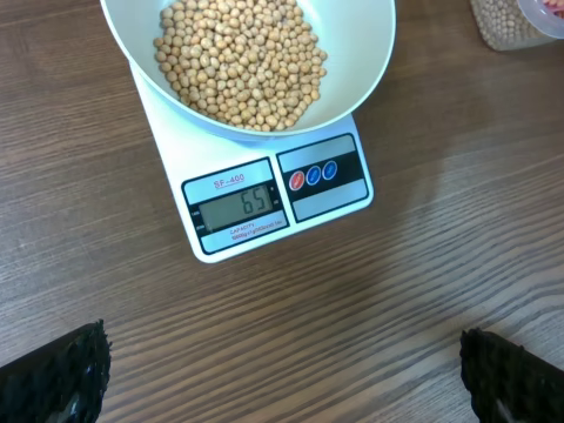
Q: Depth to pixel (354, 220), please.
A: It's roughly 323 millimeters from the lens.
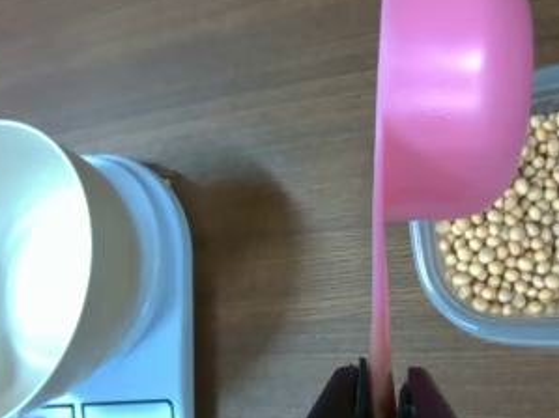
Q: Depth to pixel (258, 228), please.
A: It's roughly 394 millimeters from the lens.
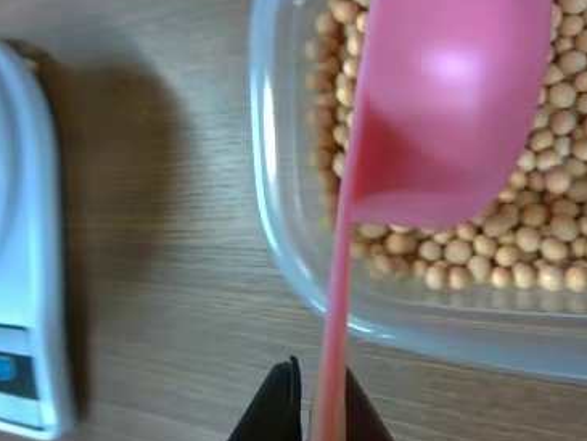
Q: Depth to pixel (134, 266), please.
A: It's roughly 258 millimeters from the lens.
